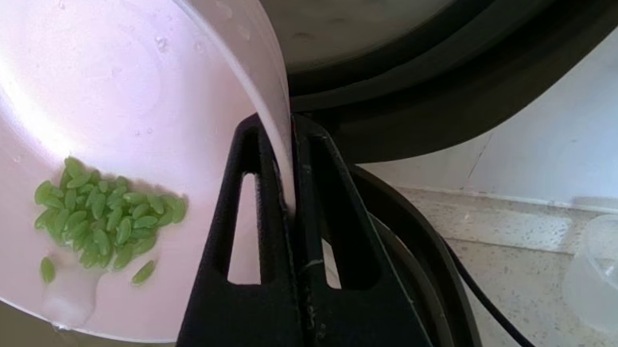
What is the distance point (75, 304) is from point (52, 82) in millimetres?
84

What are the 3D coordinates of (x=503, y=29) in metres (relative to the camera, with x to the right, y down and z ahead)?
(0.062, -0.047, 0.174)

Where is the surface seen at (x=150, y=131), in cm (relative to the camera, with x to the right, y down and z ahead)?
(-6.0, -1.6, 18.8)

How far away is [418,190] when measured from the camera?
0.48 metres

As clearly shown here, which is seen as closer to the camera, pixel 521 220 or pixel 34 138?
pixel 34 138

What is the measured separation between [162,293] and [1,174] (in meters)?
0.08

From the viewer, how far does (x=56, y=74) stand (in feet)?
0.58

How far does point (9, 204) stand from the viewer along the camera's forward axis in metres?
0.18

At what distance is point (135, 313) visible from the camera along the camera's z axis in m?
0.18

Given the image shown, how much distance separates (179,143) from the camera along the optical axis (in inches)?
7.42

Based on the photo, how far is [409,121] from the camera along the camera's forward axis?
210 mm

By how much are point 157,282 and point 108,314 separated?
0.02 meters

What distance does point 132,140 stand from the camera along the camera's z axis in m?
0.19

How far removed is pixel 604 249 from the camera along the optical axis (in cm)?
46.8

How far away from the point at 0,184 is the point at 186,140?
7.6cm

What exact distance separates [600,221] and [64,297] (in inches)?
17.10

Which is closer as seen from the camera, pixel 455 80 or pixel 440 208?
pixel 455 80

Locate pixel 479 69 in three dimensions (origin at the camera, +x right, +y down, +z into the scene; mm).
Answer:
(59, -37, 188)

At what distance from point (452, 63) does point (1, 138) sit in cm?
17.3

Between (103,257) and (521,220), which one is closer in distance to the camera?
(103,257)

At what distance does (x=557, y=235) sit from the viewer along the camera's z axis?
1.571 ft
